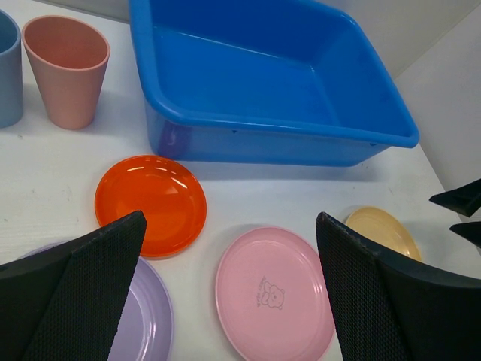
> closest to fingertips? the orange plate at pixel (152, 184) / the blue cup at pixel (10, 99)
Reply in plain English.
Closest is the orange plate.
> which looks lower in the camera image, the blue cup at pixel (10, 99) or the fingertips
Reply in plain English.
In the camera image, the fingertips appear lower than the blue cup at pixel (10, 99).
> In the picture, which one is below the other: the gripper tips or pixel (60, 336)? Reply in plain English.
Pixel (60, 336) appears below the gripper tips in the picture.
